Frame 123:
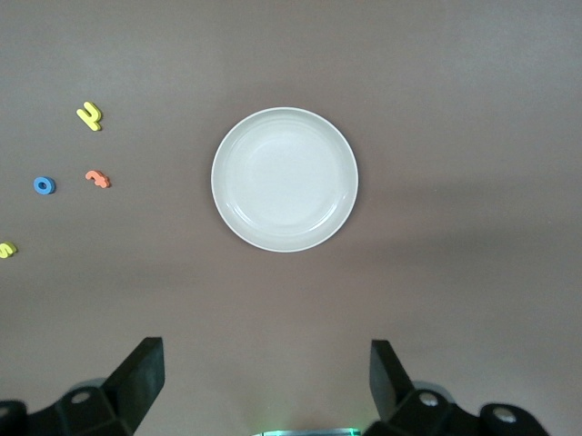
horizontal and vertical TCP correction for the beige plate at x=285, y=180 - right by 0.2 cm / up by 7.6 cm
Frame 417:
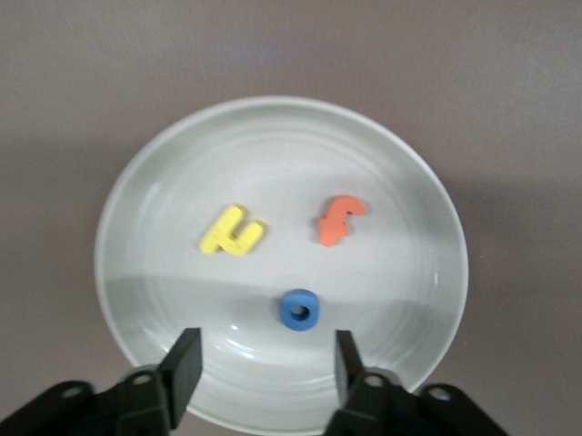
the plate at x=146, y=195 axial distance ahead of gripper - 3.2 cm
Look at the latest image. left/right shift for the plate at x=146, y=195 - left by 6.7 cm
